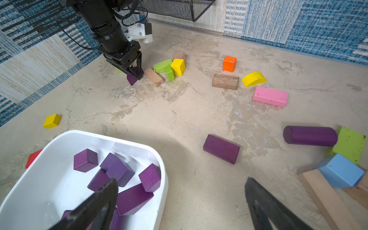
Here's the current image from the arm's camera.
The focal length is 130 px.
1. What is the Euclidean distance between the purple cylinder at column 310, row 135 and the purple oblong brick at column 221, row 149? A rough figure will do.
about 6 inches
